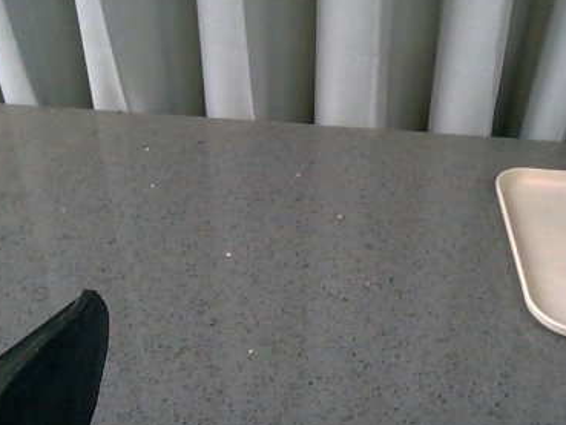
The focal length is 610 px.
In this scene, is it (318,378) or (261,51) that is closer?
(318,378)

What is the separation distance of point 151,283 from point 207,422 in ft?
0.456

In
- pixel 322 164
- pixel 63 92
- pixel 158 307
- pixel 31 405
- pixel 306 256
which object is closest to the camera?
pixel 31 405

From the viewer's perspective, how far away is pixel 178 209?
561 mm

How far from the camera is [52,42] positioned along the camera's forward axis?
72.1 centimetres

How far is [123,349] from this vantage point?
0.418 metres

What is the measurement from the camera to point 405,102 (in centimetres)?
70.5

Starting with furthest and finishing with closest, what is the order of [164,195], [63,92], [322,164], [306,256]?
[63,92] → [322,164] → [164,195] → [306,256]

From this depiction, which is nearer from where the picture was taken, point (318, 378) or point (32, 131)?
point (318, 378)

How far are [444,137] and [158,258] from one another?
0.361 m

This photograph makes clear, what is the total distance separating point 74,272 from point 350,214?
239 mm

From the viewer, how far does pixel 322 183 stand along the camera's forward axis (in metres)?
0.601

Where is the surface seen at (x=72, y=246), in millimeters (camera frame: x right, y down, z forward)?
(-175, 28, 515)

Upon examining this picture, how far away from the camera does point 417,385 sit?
1.282 ft

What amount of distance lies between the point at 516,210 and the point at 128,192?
0.363 m

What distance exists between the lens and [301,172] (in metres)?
0.619

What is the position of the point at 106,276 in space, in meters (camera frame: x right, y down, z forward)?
(-0.137, 0.050, 0.482)

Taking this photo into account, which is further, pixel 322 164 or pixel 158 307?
pixel 322 164

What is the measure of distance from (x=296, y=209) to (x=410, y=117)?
23.8 centimetres

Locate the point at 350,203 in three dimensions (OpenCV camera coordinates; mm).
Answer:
(63, -9, 568)

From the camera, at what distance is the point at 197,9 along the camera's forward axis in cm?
67.9

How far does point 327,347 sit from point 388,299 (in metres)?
0.068

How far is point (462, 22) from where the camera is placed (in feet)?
2.042
